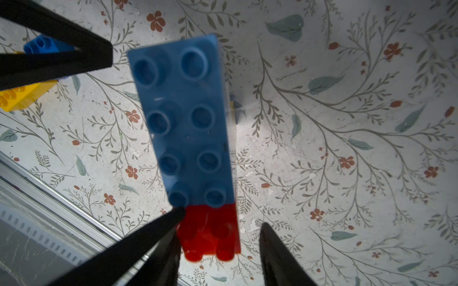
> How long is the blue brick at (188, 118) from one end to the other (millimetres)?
62
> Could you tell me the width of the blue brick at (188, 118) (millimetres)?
29
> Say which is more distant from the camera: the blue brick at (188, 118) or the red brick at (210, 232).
red brick
